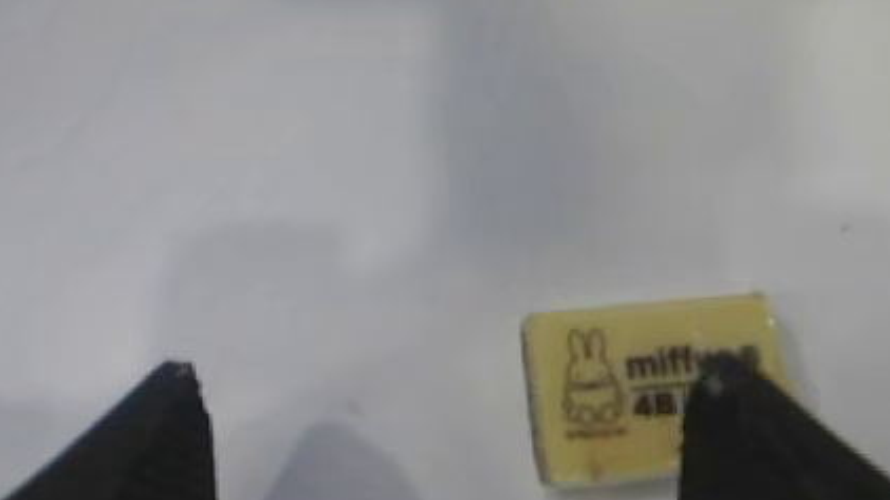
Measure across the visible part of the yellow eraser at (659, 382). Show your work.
Real size ≈ 2.2 cm
Endpoints: (651, 303), (669, 479)
Size in the image = √((669 − 651)² + (479 − 303)²) = 177 px
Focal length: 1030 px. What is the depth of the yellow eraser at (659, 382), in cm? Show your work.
Depth = focal length × real size ÷ size in the image = 1030 × 2.2 ÷ 177 = 12.8 cm
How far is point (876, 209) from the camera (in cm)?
15.3
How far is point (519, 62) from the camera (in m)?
0.156
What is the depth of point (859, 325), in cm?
14.8
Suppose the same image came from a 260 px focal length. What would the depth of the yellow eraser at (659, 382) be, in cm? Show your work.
Depth = focal length × real size ÷ size in the image = 260 × 2.2 ÷ 177 = 3.2 cm
